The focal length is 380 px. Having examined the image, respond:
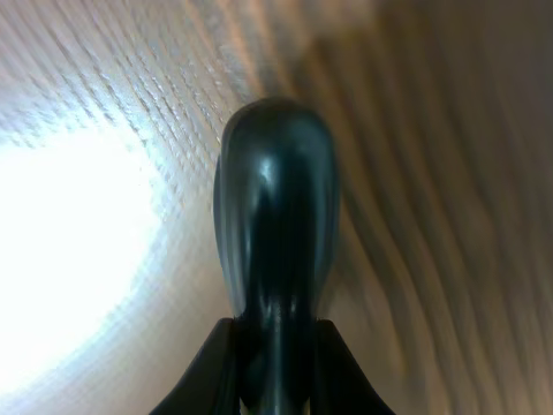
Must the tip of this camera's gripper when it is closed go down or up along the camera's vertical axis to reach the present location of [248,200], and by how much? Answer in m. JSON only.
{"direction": "up", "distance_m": 0.036}

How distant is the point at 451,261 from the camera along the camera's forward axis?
0.442 feet

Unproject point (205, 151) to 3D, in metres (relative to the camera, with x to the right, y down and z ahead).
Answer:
(-0.021, -0.016, 0.110)

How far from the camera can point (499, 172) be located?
123 millimetres

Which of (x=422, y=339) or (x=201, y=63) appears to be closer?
(x=201, y=63)

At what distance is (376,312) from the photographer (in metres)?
0.140

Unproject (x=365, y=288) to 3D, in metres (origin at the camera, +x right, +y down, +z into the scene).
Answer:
(0.032, 0.029, 0.135)

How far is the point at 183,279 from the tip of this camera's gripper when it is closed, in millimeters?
44

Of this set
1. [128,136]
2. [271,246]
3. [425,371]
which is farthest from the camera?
[425,371]

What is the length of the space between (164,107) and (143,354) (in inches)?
3.48

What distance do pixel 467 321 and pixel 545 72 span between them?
9.3 cm

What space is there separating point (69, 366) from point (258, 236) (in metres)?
0.099

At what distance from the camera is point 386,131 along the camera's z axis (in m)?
0.114

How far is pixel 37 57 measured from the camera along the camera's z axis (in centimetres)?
9.6

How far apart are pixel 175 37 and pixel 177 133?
25 mm

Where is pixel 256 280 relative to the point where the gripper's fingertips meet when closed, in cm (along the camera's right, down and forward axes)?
(-0.5, -1.7, -1.0)

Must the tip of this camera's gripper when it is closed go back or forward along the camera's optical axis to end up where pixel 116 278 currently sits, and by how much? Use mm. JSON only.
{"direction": "forward", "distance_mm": 27}

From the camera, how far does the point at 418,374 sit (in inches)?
6.08

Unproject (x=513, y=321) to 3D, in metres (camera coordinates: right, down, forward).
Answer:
(0.096, 0.046, 0.150)

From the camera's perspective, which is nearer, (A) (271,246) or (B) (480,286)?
(A) (271,246)

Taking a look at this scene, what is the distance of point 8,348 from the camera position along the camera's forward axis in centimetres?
12.8

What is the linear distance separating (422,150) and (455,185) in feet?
0.060

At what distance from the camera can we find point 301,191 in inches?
3.38

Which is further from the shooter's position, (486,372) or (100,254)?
(486,372)

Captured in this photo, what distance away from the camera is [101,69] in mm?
99

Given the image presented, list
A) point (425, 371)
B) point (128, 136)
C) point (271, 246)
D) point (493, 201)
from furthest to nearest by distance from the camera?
point (425, 371) > point (493, 201) > point (128, 136) > point (271, 246)

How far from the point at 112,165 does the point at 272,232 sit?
0.055 m
